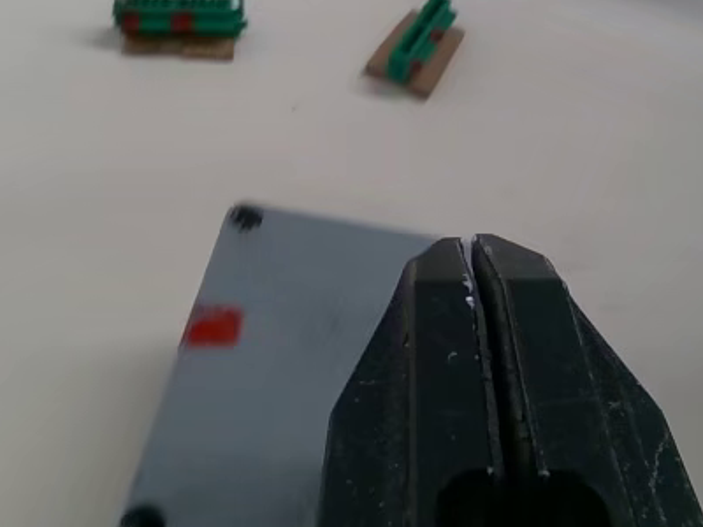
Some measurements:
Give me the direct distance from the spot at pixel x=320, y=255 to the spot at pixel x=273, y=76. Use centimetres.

12cm

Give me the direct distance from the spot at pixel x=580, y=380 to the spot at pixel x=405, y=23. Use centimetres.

22cm

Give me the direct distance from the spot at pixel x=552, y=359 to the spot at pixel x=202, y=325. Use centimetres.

9cm

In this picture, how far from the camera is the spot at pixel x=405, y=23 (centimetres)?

26cm

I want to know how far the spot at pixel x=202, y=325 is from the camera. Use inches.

6in

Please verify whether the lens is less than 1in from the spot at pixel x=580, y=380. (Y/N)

N

